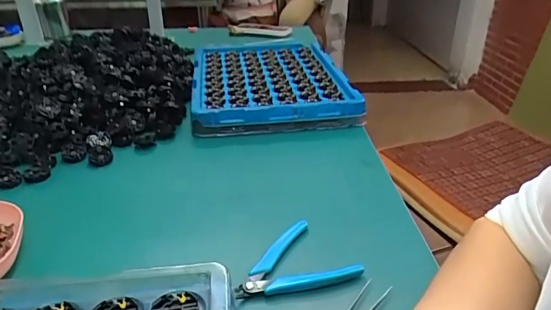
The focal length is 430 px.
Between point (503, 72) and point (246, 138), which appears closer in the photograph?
point (246, 138)

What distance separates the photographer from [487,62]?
103.89 inches

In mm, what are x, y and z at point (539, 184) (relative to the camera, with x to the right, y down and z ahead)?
(192, 21, 313)

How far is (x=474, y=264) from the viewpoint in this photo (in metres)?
0.317

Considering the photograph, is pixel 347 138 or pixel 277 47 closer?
pixel 347 138

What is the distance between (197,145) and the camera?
2.074 feet

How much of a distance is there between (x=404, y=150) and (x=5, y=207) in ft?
3.087

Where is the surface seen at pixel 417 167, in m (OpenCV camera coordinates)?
(0.352, 0.032, 1.072)

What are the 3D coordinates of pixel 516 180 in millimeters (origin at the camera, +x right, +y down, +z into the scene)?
(575, 60, 1031)

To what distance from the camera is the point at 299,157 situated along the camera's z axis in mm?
660

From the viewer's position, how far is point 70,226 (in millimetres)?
568

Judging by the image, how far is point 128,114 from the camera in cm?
66.1

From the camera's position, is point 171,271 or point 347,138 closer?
point 171,271

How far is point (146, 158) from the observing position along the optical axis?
24.10 inches

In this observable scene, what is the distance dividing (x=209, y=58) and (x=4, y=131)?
409 mm

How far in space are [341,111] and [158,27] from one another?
0.794m

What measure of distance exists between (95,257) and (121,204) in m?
0.083

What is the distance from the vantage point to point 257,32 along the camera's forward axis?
3.852ft

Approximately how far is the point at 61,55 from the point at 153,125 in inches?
8.60

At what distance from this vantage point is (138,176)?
1.988 feet

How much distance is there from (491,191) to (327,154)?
1.737 feet

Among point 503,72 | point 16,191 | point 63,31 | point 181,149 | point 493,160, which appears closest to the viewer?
point 16,191

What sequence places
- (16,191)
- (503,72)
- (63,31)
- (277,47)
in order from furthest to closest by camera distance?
(503,72), (63,31), (277,47), (16,191)
